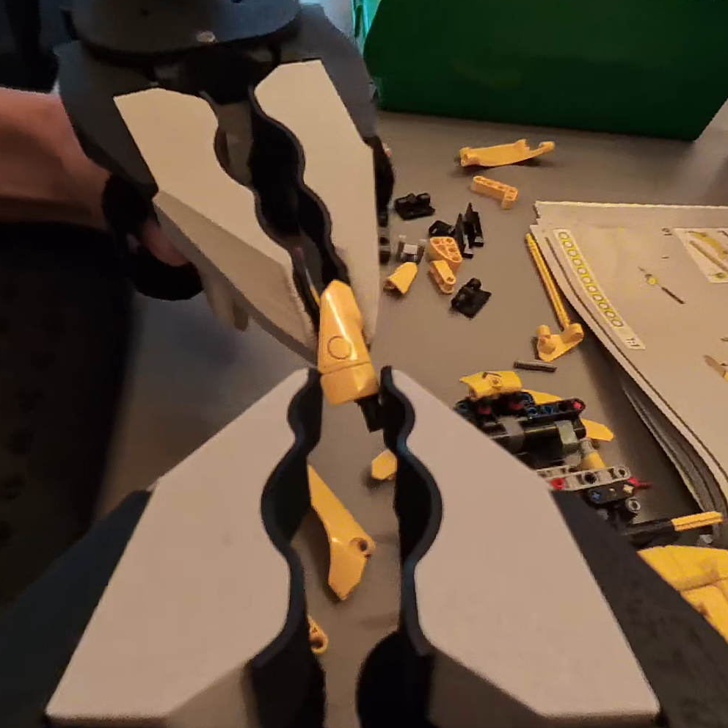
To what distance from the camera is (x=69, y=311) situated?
282 mm

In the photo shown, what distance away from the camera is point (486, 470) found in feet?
0.321

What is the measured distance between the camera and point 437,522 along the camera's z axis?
87 millimetres

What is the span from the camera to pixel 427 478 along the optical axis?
3.80 inches

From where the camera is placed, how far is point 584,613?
0.071 meters

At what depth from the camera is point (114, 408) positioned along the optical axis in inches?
10.81

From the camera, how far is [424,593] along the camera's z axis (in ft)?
0.242
